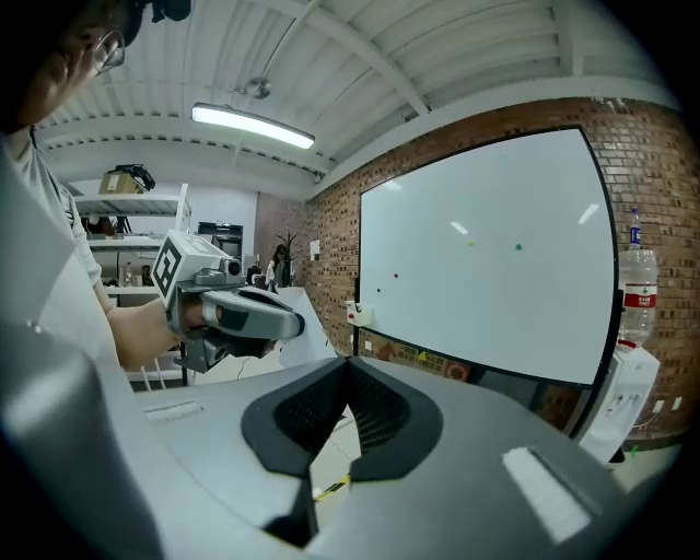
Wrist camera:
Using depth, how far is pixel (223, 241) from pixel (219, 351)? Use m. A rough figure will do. About 6.52 m apart.
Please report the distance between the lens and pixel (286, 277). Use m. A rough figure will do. 2.19 m, roughly.
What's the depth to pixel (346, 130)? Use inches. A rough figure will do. Looks like 64 in.
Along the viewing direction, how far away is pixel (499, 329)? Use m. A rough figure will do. It's 0.46 m away.
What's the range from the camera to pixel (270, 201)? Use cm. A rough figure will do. About 459 cm.
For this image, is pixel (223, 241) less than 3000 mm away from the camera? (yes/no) No.
